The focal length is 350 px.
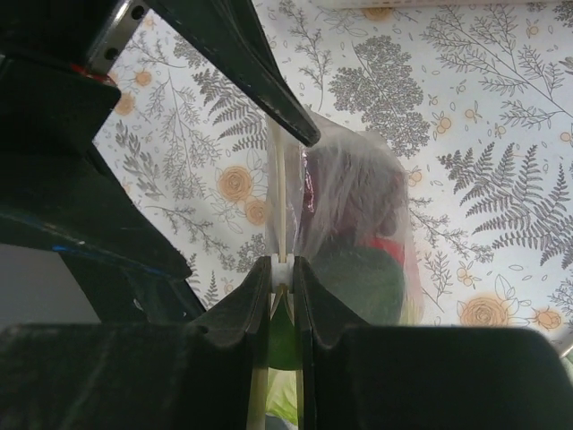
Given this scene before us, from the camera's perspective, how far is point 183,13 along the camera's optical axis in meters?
0.093

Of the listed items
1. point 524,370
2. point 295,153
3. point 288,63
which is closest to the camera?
point 524,370

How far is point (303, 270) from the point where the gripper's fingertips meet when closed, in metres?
0.024

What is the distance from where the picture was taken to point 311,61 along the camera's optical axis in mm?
379

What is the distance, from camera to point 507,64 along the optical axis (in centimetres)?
34.0

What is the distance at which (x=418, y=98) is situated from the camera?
14.04 inches

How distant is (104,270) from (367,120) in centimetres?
35.5

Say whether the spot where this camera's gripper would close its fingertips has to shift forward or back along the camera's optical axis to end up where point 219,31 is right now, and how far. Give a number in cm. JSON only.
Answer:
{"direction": "back", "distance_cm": 5.1}

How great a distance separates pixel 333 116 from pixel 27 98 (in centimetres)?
29.5

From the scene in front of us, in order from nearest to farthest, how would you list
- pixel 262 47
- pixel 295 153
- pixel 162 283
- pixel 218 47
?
pixel 218 47 → pixel 262 47 → pixel 295 153 → pixel 162 283

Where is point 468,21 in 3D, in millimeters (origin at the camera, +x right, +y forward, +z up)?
(182, 348, 197)

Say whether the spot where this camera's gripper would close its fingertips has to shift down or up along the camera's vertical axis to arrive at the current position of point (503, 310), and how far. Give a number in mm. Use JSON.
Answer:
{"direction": "down", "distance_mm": 70}

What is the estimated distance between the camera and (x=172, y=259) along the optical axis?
15.1 cm

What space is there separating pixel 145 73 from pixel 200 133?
104 mm

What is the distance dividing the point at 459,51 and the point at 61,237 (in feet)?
1.252

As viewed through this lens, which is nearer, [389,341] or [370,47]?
[389,341]

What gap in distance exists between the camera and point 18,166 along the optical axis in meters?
0.130

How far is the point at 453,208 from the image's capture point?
0.349 meters

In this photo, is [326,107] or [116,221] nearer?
[116,221]

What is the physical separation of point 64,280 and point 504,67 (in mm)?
552

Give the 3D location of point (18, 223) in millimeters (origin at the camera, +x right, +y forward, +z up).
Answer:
(-89, 116, -2)

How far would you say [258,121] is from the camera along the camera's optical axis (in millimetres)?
391

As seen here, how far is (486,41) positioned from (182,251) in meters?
0.388

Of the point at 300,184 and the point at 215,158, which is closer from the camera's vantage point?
the point at 300,184

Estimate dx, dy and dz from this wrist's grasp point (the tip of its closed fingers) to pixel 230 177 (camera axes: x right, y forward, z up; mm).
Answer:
(-62, 247, 65)

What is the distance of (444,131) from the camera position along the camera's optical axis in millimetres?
351

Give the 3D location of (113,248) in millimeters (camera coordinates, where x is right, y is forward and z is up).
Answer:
(-66, 132, -11)
